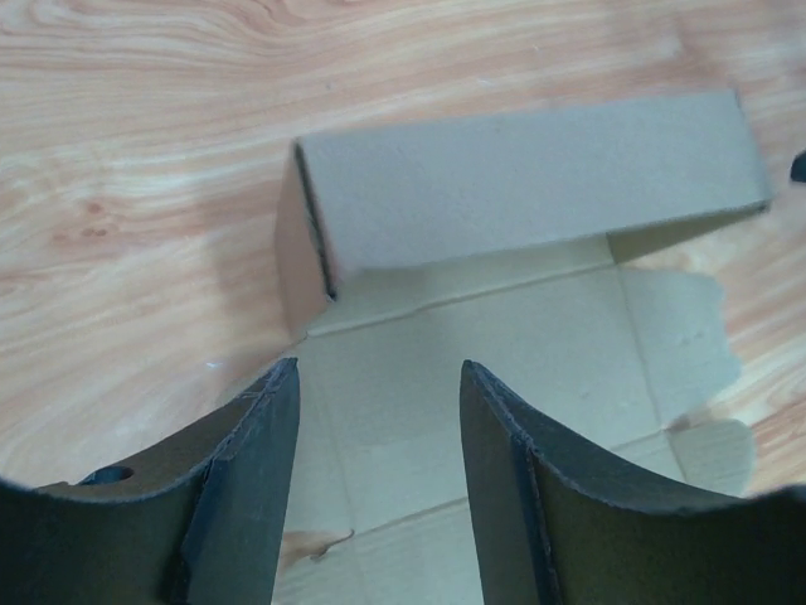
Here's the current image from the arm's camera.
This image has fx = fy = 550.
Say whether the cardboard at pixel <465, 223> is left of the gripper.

no

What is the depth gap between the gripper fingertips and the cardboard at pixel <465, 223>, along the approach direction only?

4.6 cm

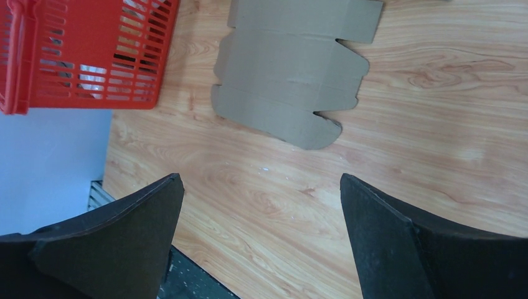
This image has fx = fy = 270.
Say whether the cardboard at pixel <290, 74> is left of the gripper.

no

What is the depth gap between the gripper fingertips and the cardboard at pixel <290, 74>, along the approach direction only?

23.1 cm

